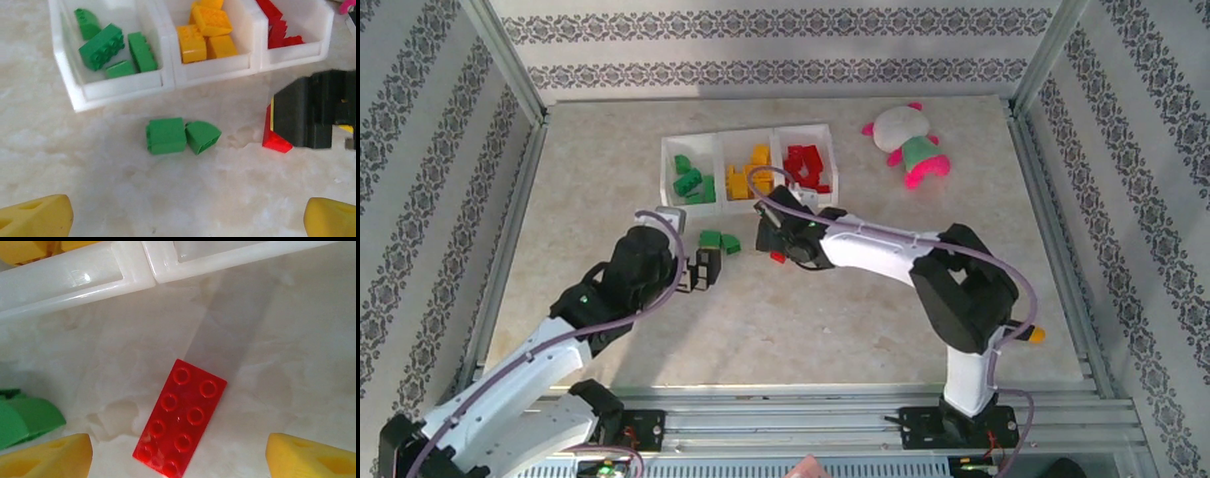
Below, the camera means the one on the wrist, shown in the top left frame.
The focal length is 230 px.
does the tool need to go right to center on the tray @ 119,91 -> No
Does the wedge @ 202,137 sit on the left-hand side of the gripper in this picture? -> No
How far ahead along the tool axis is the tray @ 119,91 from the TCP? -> 190 millimeters more.
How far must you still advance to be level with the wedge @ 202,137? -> 160 millimeters from the fingertips.
